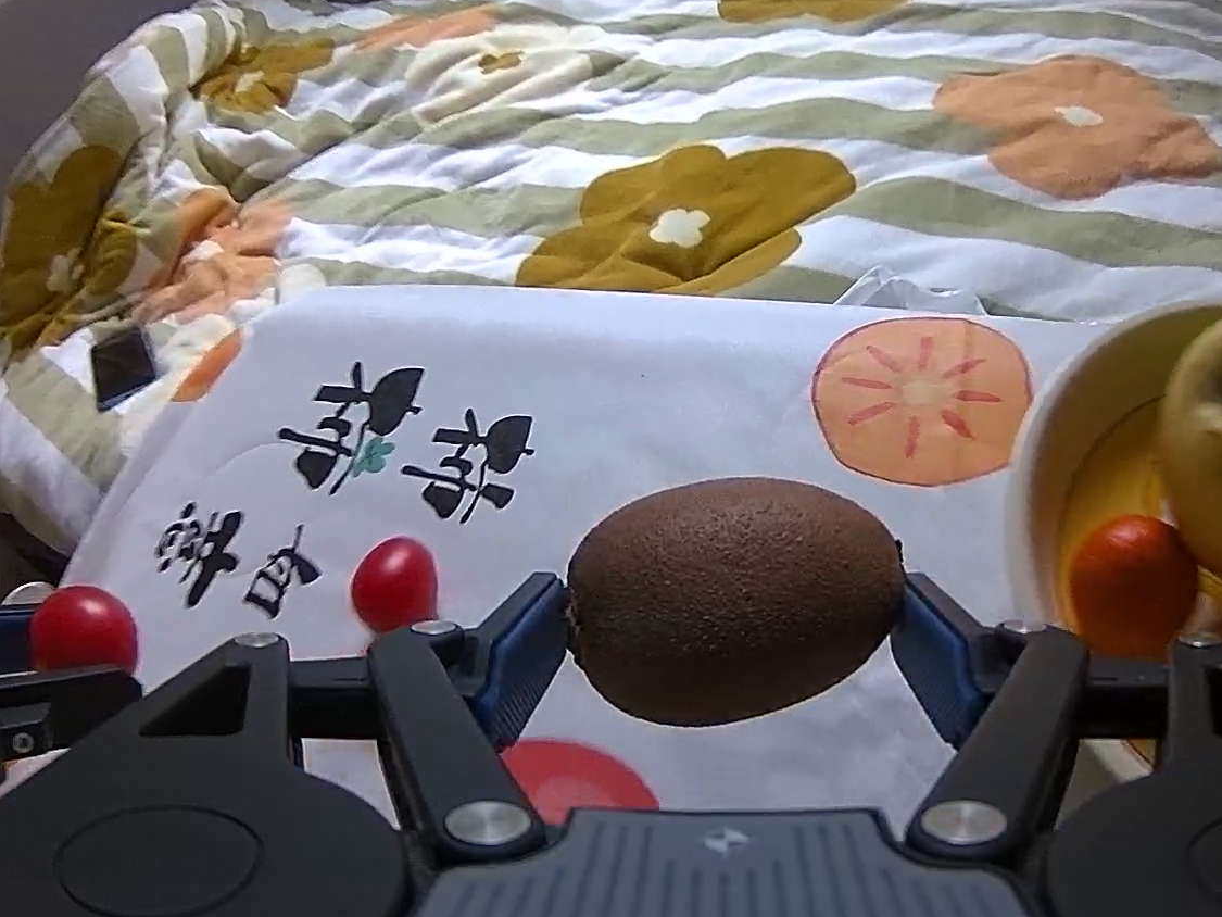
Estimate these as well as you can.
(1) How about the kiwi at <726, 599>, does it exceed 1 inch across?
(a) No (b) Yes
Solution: (b)
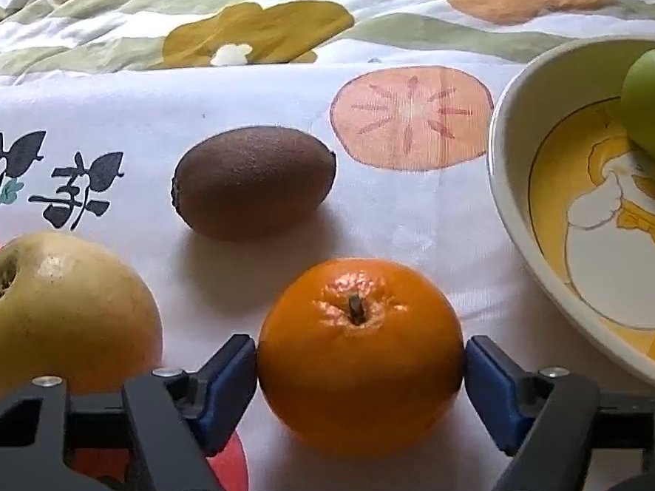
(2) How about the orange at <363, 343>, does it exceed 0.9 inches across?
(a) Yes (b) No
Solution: (a)
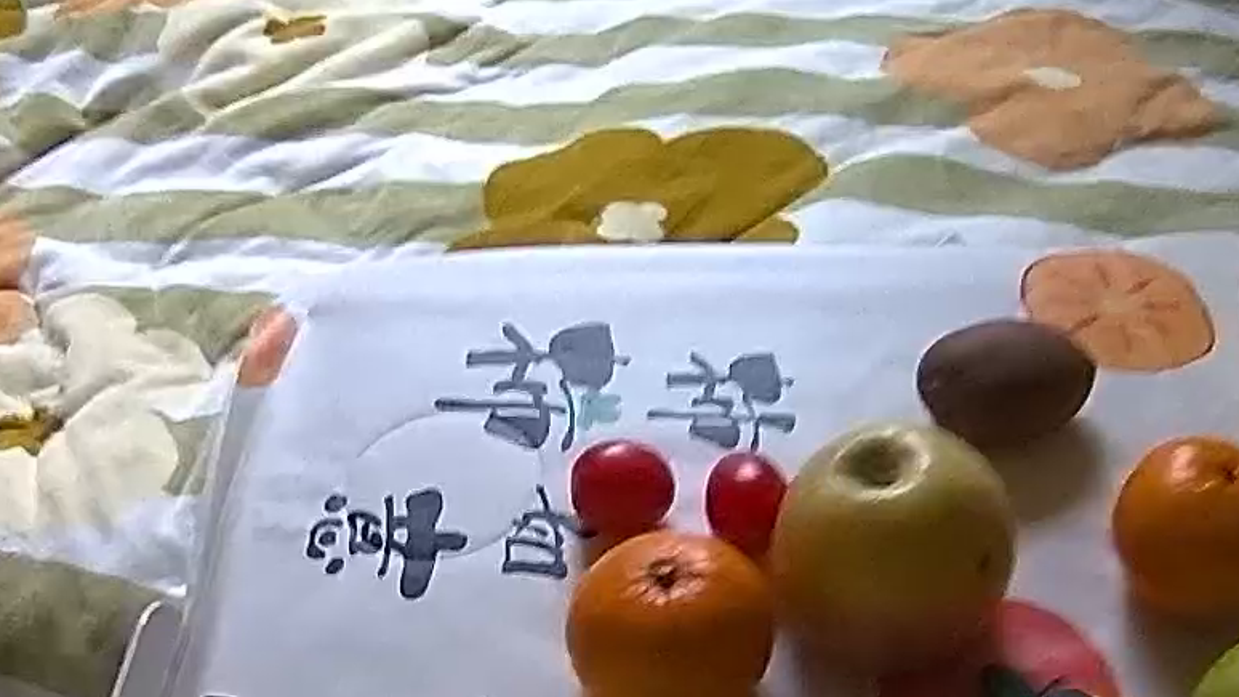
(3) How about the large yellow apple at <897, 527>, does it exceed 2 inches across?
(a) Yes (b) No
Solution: (a)
